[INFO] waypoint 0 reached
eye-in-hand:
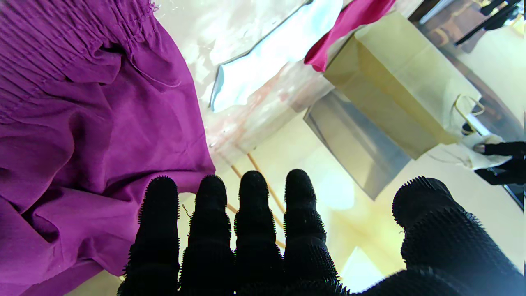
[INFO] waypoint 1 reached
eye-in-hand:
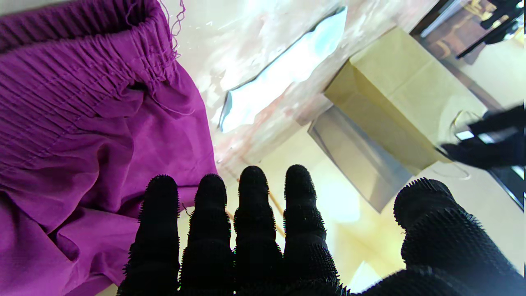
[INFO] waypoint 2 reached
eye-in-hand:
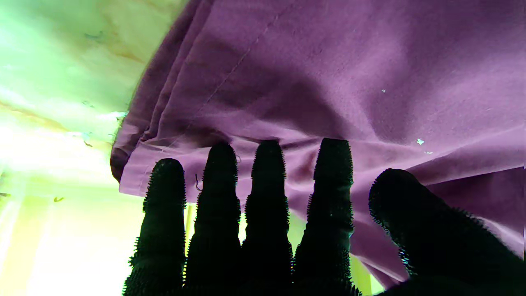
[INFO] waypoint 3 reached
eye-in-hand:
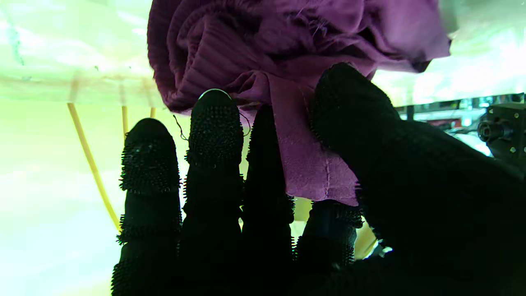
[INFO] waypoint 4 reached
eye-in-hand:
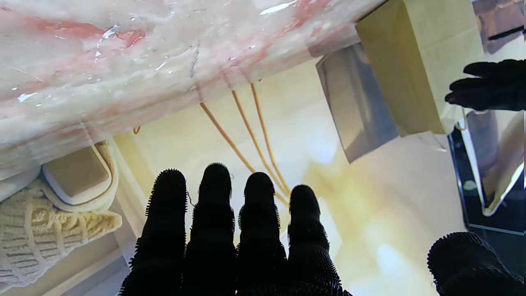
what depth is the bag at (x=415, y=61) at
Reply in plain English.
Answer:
The camera is 41.2 centimetres from the bag at (x=415, y=61).
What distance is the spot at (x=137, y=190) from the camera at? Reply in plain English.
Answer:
That's 52.5 centimetres.
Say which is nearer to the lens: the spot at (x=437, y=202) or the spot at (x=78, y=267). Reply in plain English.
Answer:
I'd say the spot at (x=78, y=267).
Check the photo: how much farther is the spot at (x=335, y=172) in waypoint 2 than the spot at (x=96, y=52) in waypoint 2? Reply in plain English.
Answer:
I'd say 3.3 centimetres.
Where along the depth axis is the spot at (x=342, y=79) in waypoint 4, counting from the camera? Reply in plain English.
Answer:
Somewhere near 80.5 centimetres.
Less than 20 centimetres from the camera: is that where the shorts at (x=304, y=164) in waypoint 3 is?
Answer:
yes
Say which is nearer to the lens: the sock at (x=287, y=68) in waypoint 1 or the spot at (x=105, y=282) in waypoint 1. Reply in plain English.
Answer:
Pretty sure it's the sock at (x=287, y=68) in waypoint 1.
